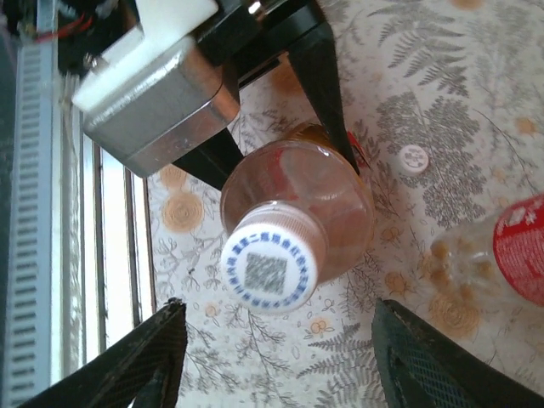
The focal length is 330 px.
[INFO] the amber-brown bottle at x=328, y=200 observed depth (centimetres): 12.7
[INFO] the white bottle cap at x=271, y=264 depth (from camera) (centimetres): 9.4
[INFO] the point at x=350, y=32 vs the point at x=250, y=387 closest: point at x=250, y=387
[INFO] straight-line distance the amber-brown bottle at x=328, y=200 to the white bottle cap at x=271, y=264 (centimetres): 4.4
[INFO] the point at x=112, y=20 camera distance (centimetres): 35.9
